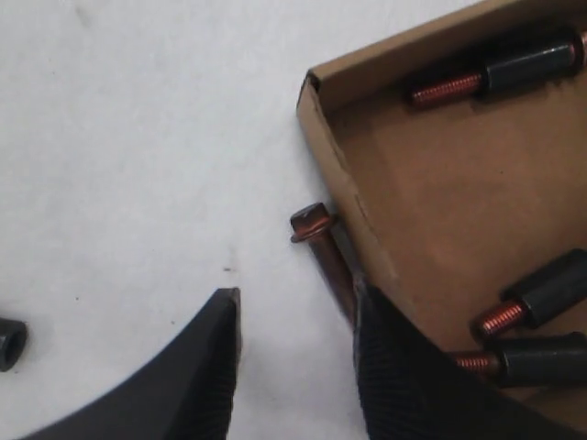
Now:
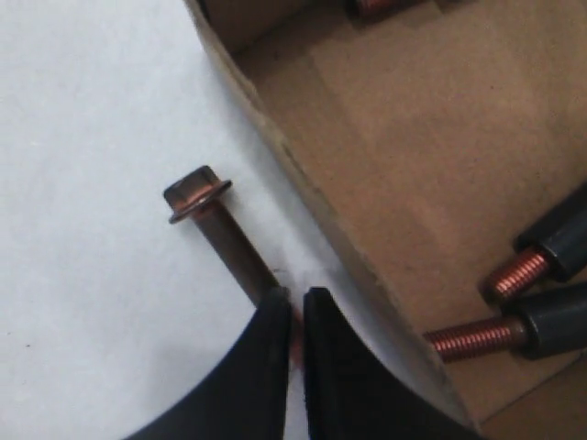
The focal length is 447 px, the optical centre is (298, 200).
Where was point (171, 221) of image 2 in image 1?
[294, 241]
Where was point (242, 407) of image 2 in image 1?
on the gripper
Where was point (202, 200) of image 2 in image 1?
[320, 229]
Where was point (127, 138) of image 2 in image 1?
[259, 180]
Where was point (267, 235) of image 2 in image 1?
[351, 261]
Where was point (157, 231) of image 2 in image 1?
[272, 250]
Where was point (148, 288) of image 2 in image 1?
[260, 292]
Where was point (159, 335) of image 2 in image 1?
[264, 329]
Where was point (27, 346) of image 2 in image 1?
[169, 326]
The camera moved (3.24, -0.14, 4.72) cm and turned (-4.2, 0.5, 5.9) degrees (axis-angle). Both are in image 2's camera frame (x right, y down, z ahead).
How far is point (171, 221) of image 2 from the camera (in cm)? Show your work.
Same point in image 1: (294, 241)
Lens distortion: small
Without the rotation = (294, 241) rotated by (4.2, -0.5, -5.9) degrees = (293, 209)
Shift in x = 293 - 171 = 122 px
Pixels from centre = 293 - 298 = -5 px
Depth = (focal length * move right - pixels from centre * move ahead) / shift = (447 * 3.24 - (-5) * 4.72) / 122 = (1448.28 - (-23.6)) / 122 = 1471.88 / 122 = 12.1 cm
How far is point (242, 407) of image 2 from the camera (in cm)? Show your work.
Same point in image 1: it moves with the camera, so can't triangulate
Depth ~ 6.7 cm
